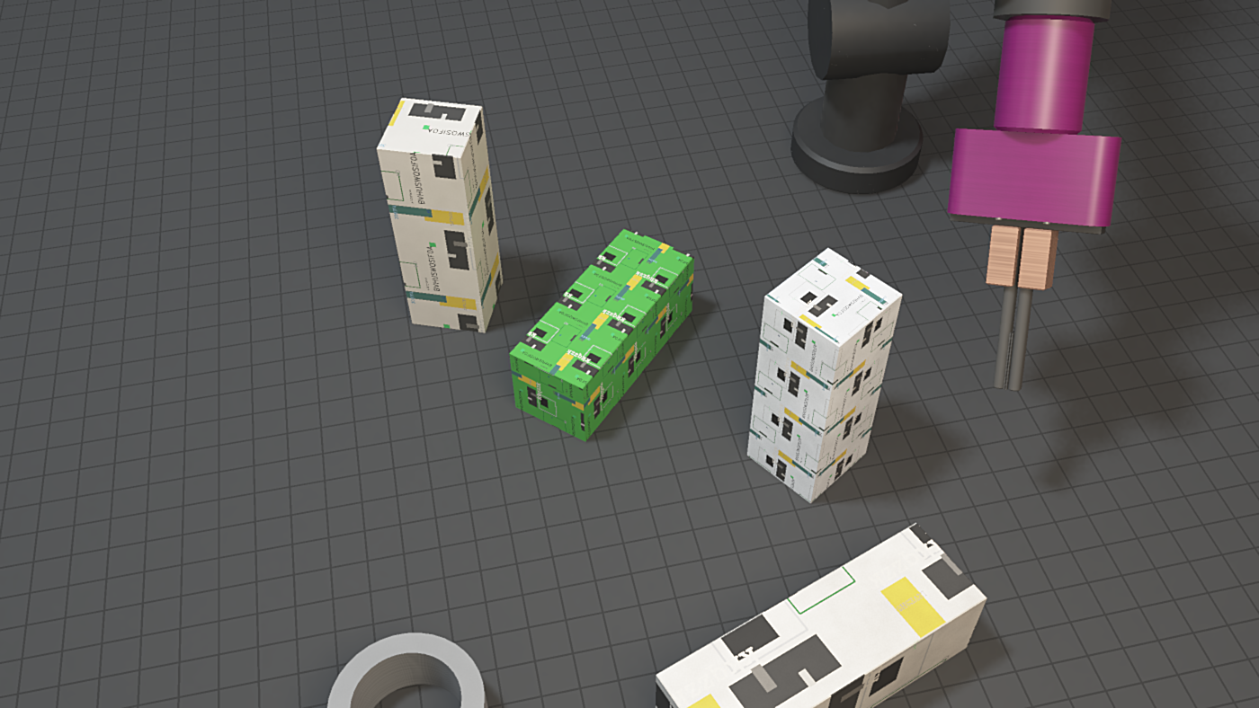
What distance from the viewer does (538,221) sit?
122.6 centimetres

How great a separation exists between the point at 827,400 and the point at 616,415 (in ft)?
0.741

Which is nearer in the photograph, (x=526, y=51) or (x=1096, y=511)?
(x=1096, y=511)

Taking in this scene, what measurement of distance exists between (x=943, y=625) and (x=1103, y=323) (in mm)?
422

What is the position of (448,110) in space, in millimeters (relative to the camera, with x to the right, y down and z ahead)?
(-150, -201, 1010)

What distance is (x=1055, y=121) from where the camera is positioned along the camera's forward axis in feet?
2.767

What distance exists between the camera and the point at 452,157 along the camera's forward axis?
97.2 centimetres

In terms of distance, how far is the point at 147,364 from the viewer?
3.618 ft

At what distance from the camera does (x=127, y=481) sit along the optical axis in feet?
3.338

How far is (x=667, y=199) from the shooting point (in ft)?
4.094

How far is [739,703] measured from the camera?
805 mm

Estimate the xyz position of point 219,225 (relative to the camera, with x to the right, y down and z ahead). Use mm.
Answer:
(-411, -128, 1225)

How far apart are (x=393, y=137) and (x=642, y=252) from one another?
243mm

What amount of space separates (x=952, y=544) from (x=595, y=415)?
31.0 centimetres

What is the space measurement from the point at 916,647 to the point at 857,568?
68 millimetres

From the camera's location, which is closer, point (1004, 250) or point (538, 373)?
point (1004, 250)

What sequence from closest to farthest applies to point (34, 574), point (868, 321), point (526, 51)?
1. point (868, 321)
2. point (34, 574)
3. point (526, 51)

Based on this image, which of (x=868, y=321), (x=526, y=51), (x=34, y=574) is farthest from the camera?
(x=526, y=51)

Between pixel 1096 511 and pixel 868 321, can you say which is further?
pixel 1096 511

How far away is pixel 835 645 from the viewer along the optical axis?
833mm

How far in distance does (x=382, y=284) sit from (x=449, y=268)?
0.127 m

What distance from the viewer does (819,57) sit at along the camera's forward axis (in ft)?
3.861

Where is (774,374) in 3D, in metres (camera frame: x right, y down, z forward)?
(0.111, 0.015, 0.933)
